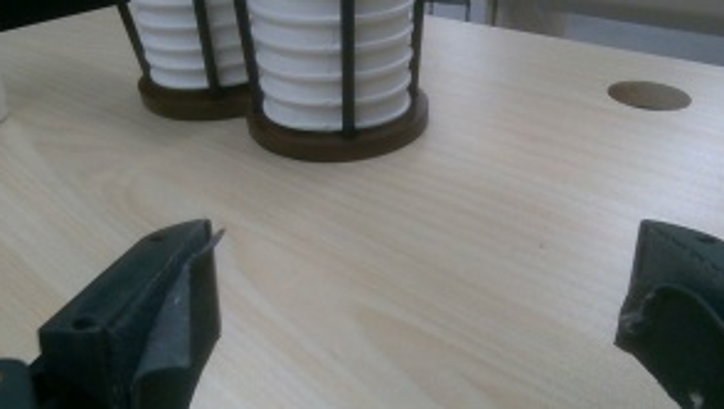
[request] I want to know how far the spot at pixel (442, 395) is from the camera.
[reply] 16 cm
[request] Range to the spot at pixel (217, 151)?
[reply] 29 cm
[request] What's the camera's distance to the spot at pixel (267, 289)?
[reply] 20 cm
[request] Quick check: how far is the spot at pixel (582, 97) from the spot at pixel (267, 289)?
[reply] 24 cm
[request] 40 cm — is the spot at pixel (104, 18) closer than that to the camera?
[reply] nope
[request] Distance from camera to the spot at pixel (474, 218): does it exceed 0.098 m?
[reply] yep
